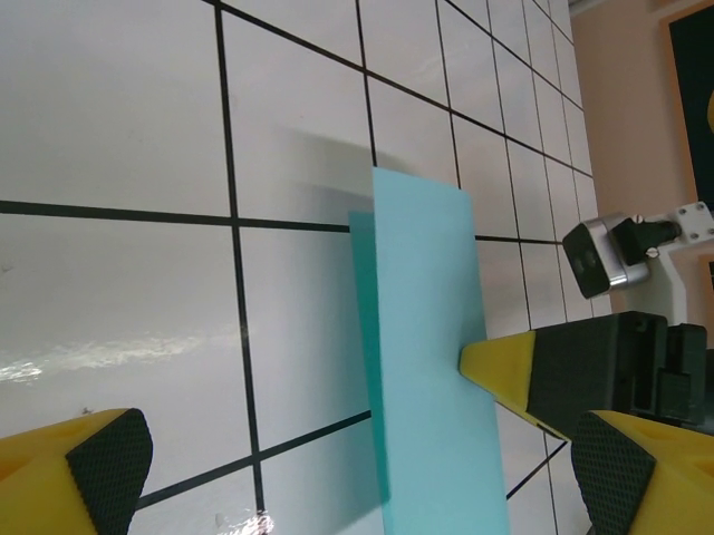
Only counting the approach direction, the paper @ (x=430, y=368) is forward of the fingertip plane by 10 centimetres.
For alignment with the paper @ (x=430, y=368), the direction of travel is right.
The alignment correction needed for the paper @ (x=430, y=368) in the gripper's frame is 3 centimetres to the right and 6 centimetres down.
